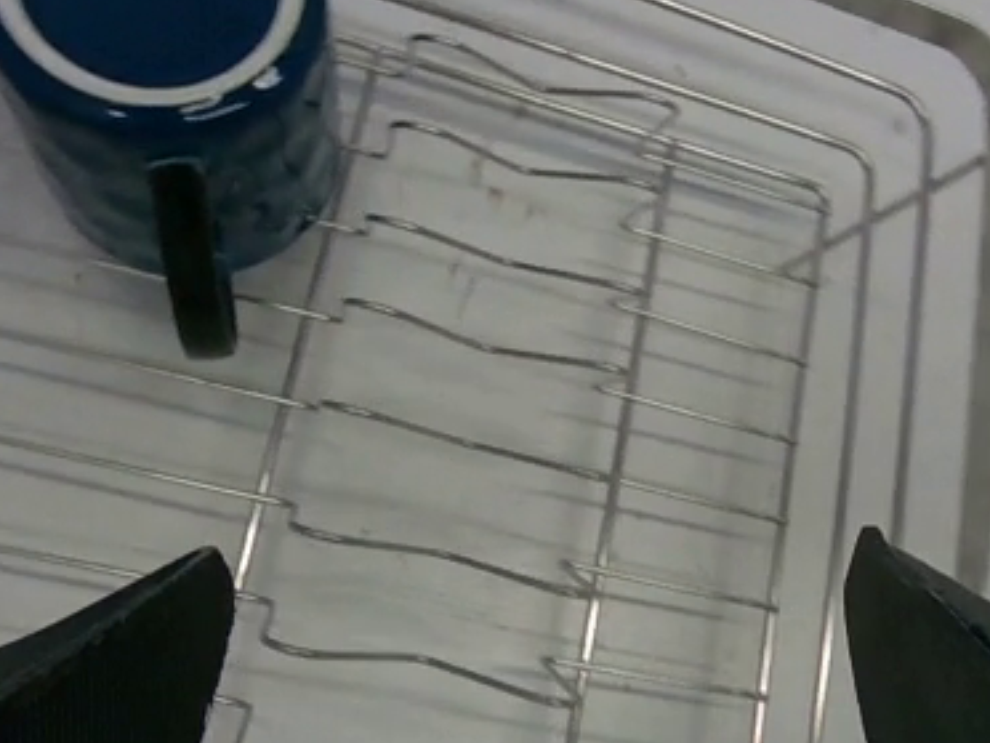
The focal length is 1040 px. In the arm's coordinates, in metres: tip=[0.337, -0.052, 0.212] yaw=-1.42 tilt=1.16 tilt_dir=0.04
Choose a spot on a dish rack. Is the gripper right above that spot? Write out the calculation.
Dish rack: pixel (552, 435)
Going straight down, the gripper lands at: (398, 709)
Gap right in the picture ≈ 0.048 m
Gap up in the picture ≈ 0.094 m
Picture right, in the arm's axes = (cos(yaw), sin(yaw)) = (cos(-1.42), sin(-1.42)) = (0.150, -0.989)
Picture up, in the arm's axes = (-sin(yaw), cos(yaw)) = (0.989, 0.150)
Move = gap right × picture right + gap up × picture up = 0.048 × (0.150, -0.989) + 0.094 × (0.989, 0.150) = (0.100, -0.033) m
Goal = tip + move = (0.337, -0.052) + (0.100, -0.033) = (0.437, -0.085) m
Length of the move = √(0.100² + (-0.033)²) = 0.105 m
Lined up (within 0.02 m)? 0.105 ≥ 0.02, so no
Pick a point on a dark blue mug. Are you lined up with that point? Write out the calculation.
Dark blue mug: pixel (147, 1)
Going straight down, the gripper lands at: (398, 709)
Gap right in the picture ≈ -0.080 m
Gap up in the picture ≈ 0.154 m
Picture right, in the arm's axes = (cos(yaw), sin(yaw)) = (cos(-1.42), sin(-1.42)) = (0.150, -0.989)
Picture up, in the arm's axes = (-sin(yaw), cos(yaw)) = (0.989, 0.150)
Move = gap right × picture right + gap up × picture up = -0.080 × (0.150, -0.989) + 0.154 × (0.989, 0.150) = (0.140, 0.102) m
Goal = tip + move = (0.337, -0.052) + (0.140, 0.102) = (0.477, 0.050) m
Length of the move = √(0.140² + 0.102²) = 0.173 m
Lined up (within 0.02 m)? 0.173 ≥ 0.02, so no
